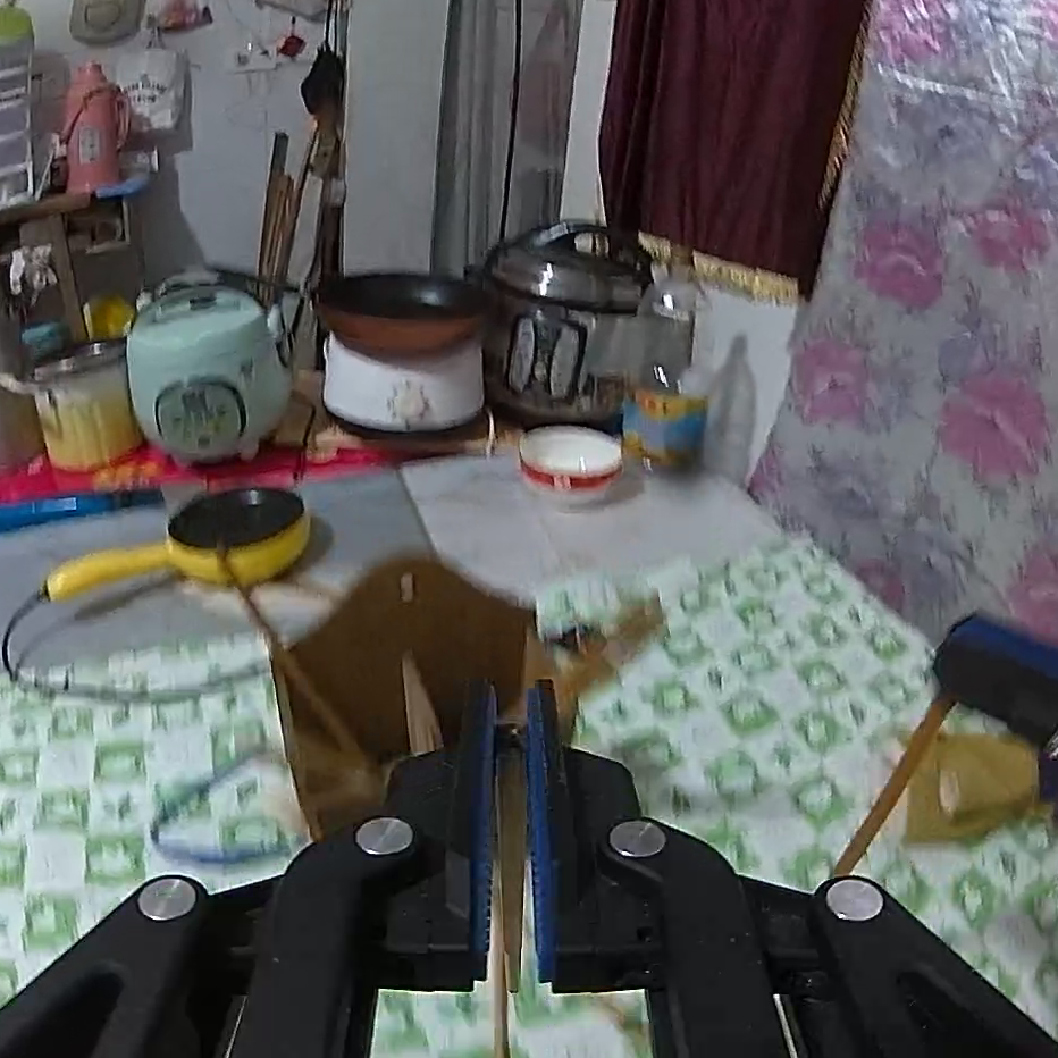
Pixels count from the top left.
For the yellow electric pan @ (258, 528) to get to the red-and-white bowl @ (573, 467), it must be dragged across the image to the right.
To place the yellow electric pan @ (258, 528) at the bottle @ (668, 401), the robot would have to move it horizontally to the right in the image.
